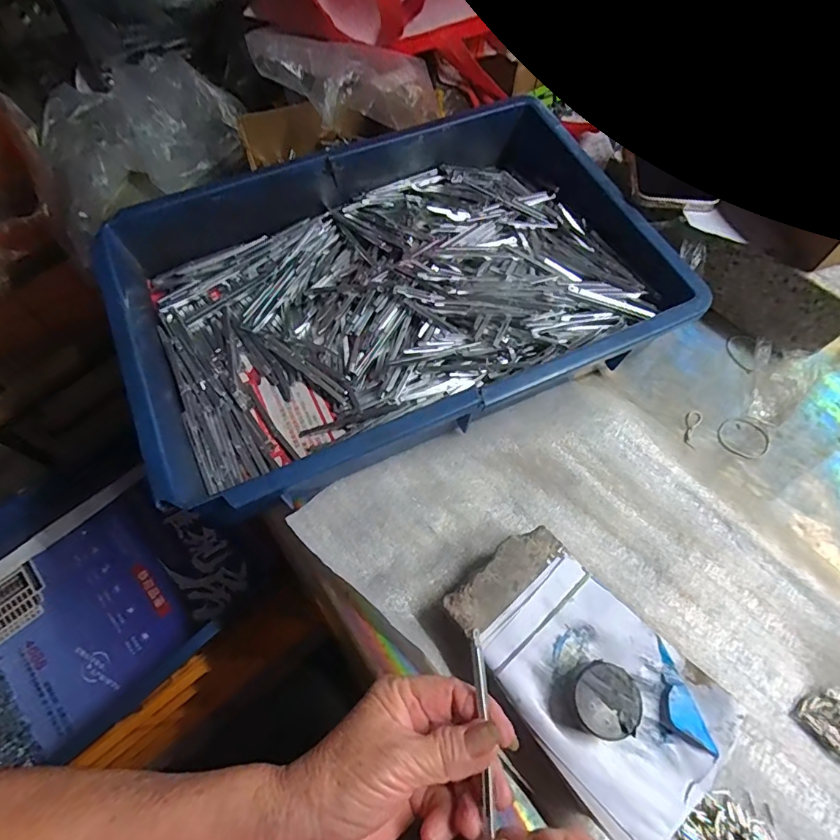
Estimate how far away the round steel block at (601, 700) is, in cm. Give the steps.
Opposite edges: (549, 700), (642, 701)
Real span ≈ 5.4 cm
Span in pixels = √((642 - 549)² + (701 - 700)²) = 93 px
Focal length ≈ 500 px
Distance from the camera = focal length · real span / span in pixels = 500 · 5.4 / 93 = 29.0 cm
